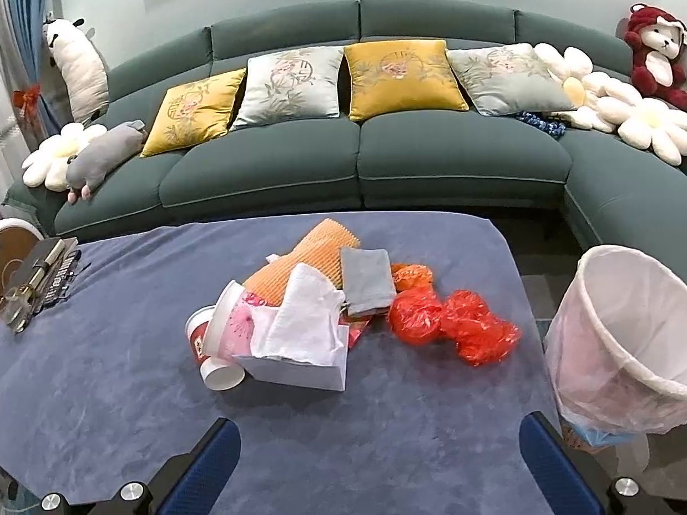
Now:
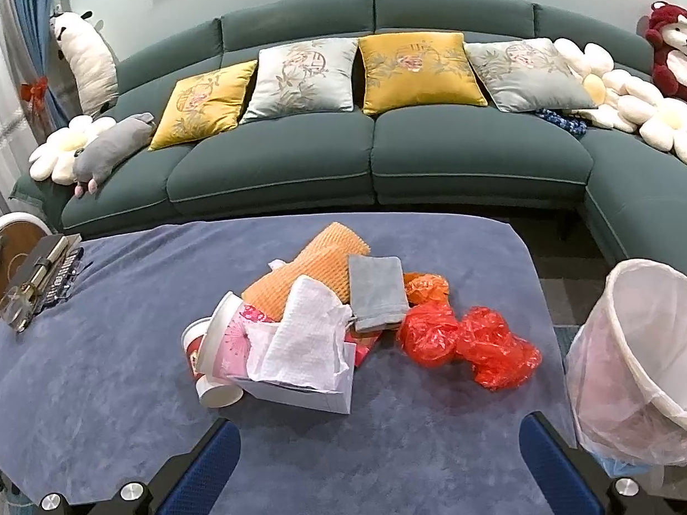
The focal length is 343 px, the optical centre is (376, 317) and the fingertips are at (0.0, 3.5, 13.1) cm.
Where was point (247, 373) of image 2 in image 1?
[251, 351]
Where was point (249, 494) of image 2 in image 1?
[252, 467]
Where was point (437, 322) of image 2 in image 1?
[423, 304]
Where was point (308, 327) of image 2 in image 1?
[306, 309]
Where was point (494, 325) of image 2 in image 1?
[474, 305]
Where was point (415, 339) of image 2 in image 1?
[403, 319]
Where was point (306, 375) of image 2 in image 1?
[305, 352]
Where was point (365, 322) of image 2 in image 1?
[357, 307]
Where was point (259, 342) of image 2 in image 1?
[262, 323]
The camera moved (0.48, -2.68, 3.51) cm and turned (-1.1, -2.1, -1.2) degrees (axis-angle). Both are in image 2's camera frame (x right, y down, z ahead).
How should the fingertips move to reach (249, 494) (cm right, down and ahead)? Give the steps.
Same point in image 1: (252, 467)
Lens distortion: too large to triangulate
Depth by eye ≈ 29.8 cm
Right of the camera ≈ -13.0 cm
Down from the camera ≈ 18.0 cm
From the fingertips = (right, down, depth) - fingertips = (-13.0, 18.0, 29.8) - (0.0, 3.5, 13.1) = (-13.0, 14.5, 16.7) cm
Between the fingers? no
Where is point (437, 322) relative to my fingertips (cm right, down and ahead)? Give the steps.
Same point in image 1: (423, 304)
Lens distortion: small
Corrected for the turn = (423, 304) rotated by (1.1, 2.1, 1.2) degrees = (436, 298)
Shift in y = 298 - 322 = -24 px
Pixels from centre = 298 - 317 = -19 px
Depth = (focal length × move down - pixels from centre × move ahead) / shift = (343 × (-2.68) - (-19) × 3.51) / (-24) = (-919.24 - (-66.69)) / (-24) = -852.55 / (-24) = 35.5 cm
Right of the camera = (x - centre x) × depth / focal length = (437 - 376) × 35.5 / 343 = 6.3 cm
Down from the camera = (y - centre y) × depth / focal length = (322 - 317) × 35.5 / 343 = 0.5 cm
From the fingertips = (right, down, depth) - fingertips = (6.3, 0.5, 35.5) - (0.0, 3.5, 13.1) = (6.3, -3.0, 22.4) cm
Between the fingers? no
